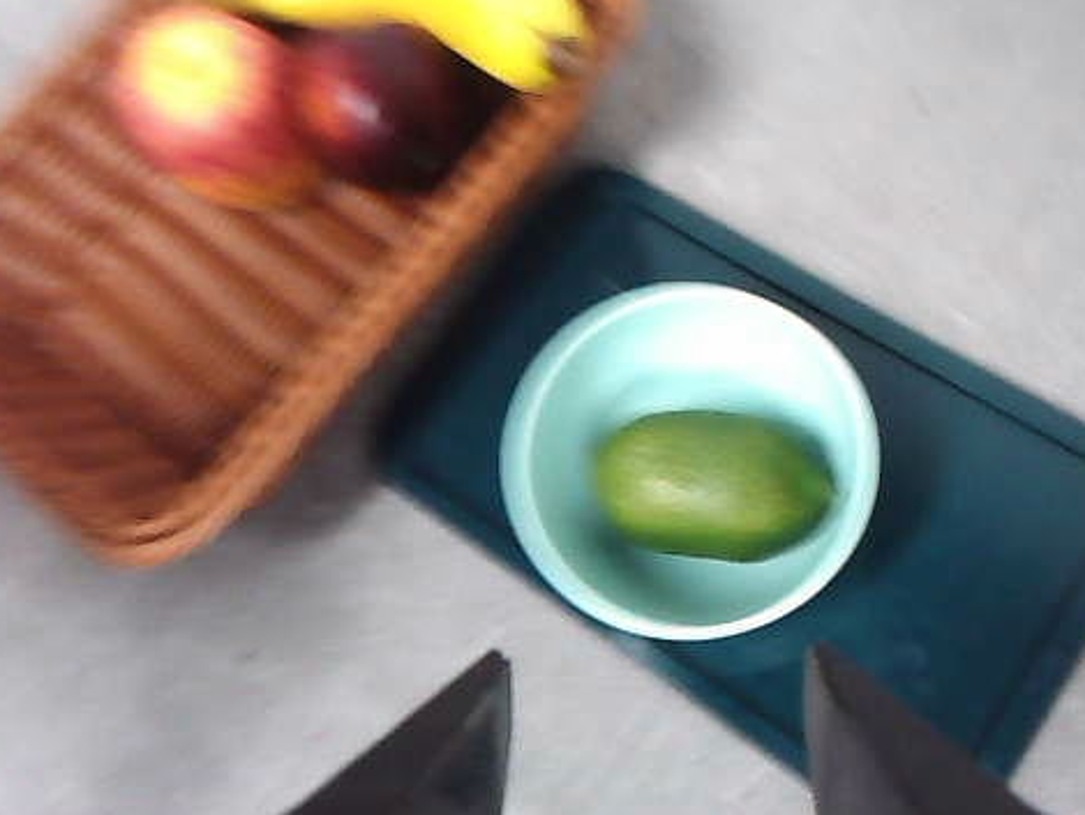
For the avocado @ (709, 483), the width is 4.9cm.
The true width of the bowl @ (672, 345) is 12.3cm.
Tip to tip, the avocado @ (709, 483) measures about 8.0cm.
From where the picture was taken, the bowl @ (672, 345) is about 37.1cm away.
